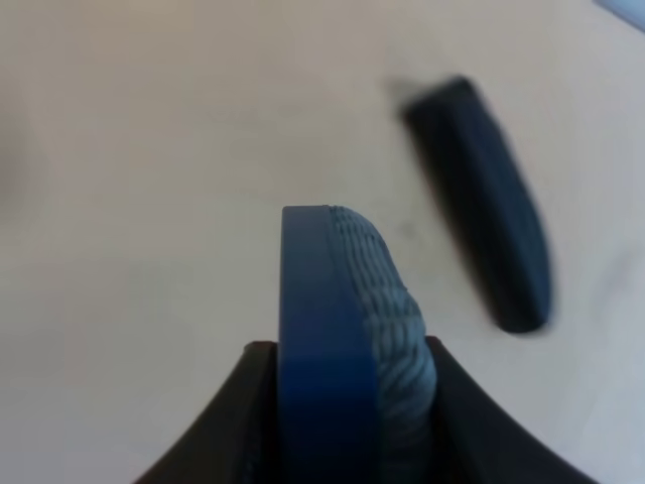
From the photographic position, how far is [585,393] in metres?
0.505

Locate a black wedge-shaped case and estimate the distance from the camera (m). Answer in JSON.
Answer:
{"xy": [489, 237], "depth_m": 0.401}

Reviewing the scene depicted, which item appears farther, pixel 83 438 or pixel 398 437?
pixel 83 438

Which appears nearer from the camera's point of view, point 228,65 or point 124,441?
point 124,441

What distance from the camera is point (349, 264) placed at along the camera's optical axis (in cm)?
11.5

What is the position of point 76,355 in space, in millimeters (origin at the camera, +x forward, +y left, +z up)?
(254, 102, -46)

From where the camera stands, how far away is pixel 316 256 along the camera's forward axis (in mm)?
119

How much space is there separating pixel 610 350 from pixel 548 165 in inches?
6.89

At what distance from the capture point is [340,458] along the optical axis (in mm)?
87

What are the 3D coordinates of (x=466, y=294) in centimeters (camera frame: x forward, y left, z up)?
(41.8, -9.5, -3.5)

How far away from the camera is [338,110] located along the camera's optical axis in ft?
1.154

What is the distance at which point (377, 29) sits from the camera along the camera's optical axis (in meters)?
0.376

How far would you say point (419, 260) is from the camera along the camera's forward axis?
39.0cm

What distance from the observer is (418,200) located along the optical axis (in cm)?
39.1

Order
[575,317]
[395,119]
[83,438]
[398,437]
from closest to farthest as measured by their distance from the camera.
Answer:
1. [398,437]
2. [83,438]
3. [395,119]
4. [575,317]

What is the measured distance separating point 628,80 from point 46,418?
1.797 ft

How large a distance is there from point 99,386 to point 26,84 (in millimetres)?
127

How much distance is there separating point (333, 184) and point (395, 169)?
51mm
